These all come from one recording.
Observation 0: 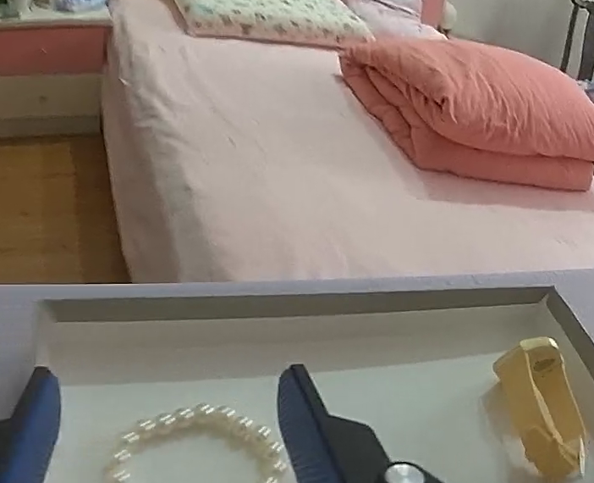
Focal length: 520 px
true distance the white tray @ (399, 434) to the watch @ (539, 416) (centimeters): 7.9
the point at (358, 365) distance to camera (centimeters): 27.5
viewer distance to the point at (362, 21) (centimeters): 178.0
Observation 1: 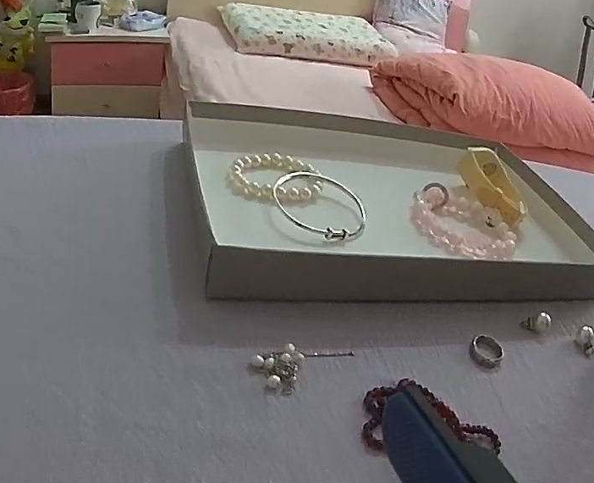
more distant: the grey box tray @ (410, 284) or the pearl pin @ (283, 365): grey box tray
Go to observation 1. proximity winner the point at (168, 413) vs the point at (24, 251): point at (168, 413)
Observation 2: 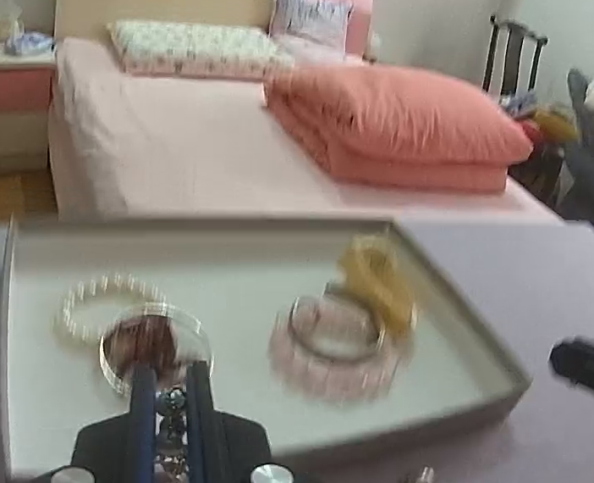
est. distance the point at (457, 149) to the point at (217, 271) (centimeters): 117.0
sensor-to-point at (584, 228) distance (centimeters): 73.5
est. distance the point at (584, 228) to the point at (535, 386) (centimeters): 45.9
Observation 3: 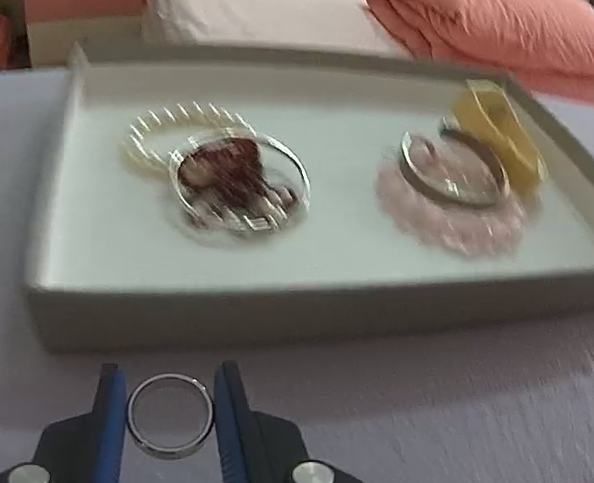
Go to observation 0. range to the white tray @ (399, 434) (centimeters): 24.9
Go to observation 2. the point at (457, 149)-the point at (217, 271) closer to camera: point at (217, 271)
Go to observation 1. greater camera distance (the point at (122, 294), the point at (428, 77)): point at (428, 77)
